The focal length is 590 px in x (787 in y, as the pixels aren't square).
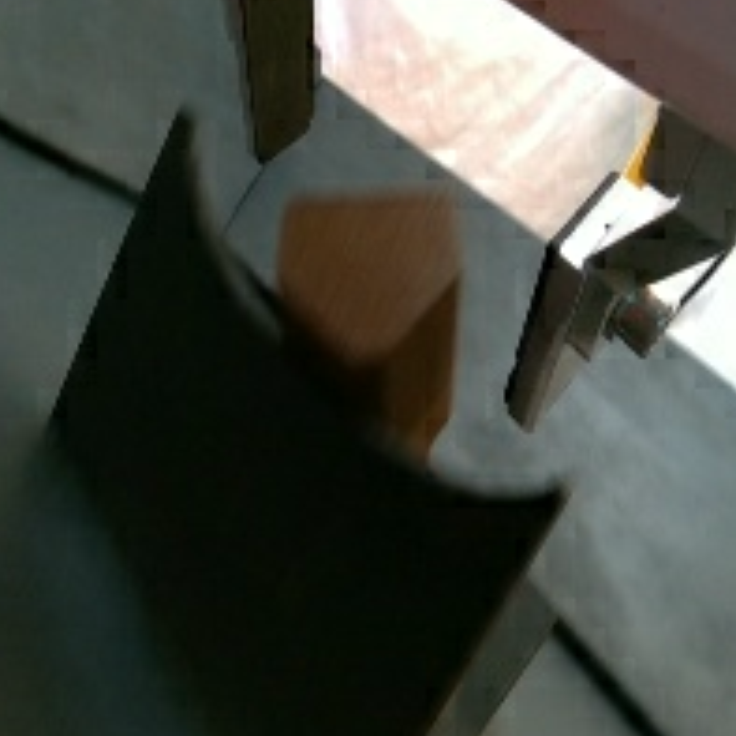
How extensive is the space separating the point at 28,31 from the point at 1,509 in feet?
0.934

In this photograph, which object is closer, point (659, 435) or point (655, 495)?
point (655, 495)

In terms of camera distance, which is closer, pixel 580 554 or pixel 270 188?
pixel 580 554

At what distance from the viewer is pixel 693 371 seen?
0.402 meters

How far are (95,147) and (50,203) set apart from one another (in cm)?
8.1

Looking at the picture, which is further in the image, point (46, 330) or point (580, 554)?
point (580, 554)

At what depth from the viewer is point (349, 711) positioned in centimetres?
11.0

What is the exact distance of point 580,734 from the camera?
0.240m

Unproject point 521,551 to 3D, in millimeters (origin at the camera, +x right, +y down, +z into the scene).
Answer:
(25, 23, 98)

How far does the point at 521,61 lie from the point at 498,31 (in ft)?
0.138

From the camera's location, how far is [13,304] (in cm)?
19.4

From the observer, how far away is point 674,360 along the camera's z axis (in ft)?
1.329

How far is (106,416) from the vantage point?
15.2 cm

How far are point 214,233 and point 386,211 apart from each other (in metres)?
0.044

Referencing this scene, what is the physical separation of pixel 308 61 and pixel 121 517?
9.7 centimetres

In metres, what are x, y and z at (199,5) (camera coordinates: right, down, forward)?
(-0.131, -0.213, 0.450)

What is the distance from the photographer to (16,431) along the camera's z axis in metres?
0.149

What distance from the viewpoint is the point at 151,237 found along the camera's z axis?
151mm

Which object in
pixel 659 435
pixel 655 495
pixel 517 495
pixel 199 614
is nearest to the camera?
pixel 517 495

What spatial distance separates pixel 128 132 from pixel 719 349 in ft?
1.550

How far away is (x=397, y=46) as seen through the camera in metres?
0.698

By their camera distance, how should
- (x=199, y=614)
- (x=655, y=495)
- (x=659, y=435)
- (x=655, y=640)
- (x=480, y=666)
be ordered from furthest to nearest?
1. (x=659, y=435)
2. (x=655, y=495)
3. (x=655, y=640)
4. (x=480, y=666)
5. (x=199, y=614)

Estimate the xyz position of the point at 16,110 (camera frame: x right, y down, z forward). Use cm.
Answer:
(-19.5, -10.7, 31.7)
